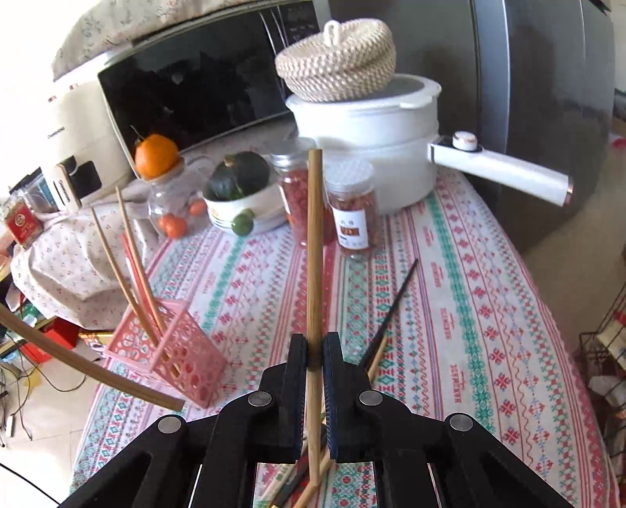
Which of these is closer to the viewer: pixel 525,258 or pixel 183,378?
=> pixel 183,378
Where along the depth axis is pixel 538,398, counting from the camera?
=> 19.0 centimeters
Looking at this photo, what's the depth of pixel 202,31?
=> 38.0 centimeters
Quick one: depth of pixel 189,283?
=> 41.1 centimeters
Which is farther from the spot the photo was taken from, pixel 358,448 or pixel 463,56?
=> pixel 463,56
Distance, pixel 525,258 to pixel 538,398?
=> 64.8 centimeters
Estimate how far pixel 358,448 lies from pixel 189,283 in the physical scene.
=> 40.2 centimeters
